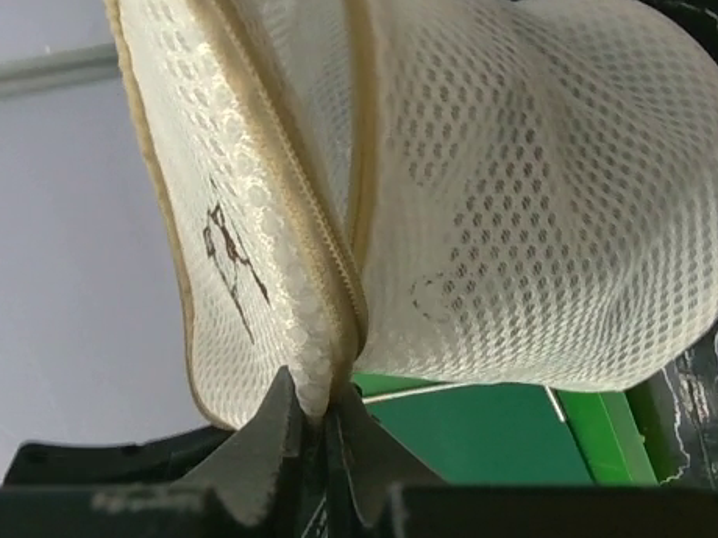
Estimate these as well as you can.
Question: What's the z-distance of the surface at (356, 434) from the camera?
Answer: about 98 mm

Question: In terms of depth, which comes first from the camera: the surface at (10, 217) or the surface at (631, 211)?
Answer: the surface at (631, 211)

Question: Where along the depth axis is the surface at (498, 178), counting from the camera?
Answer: about 158 mm

